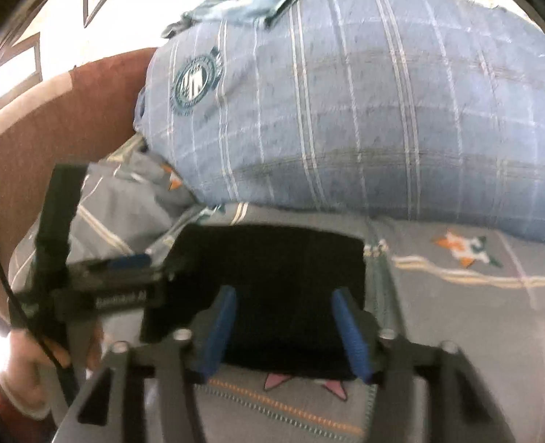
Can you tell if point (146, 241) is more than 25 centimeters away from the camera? Yep
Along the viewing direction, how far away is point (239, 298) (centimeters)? 16.6 centimeters
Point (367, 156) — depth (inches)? 11.3 inches
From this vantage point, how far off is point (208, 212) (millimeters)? 418 millimeters
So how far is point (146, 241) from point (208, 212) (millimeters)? 132 millimeters
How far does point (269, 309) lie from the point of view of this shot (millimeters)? 152 millimeters
